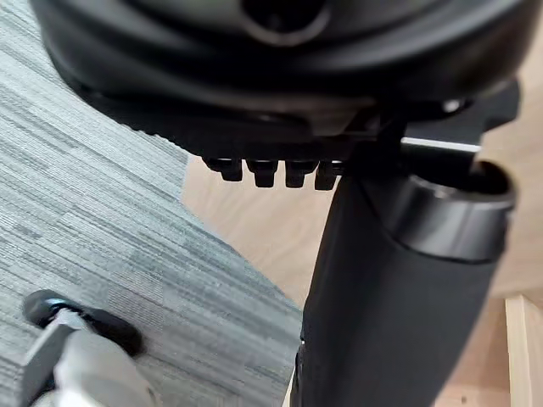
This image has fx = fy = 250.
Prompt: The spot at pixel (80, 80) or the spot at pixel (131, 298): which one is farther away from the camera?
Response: spot at pixel (131, 298)

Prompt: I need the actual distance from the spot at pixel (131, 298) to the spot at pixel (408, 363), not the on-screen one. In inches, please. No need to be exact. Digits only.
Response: 23

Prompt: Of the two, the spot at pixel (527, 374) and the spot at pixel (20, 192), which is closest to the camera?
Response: spot at pixel (527, 374)

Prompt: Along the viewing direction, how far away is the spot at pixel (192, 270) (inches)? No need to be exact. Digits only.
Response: 23

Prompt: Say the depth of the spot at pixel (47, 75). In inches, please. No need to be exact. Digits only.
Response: 24

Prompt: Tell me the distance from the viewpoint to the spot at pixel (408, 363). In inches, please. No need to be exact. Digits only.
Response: 2

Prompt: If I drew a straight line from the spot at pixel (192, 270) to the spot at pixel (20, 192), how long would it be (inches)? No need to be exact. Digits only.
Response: 15

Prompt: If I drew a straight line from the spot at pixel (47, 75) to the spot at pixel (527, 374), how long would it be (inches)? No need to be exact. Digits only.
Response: 41

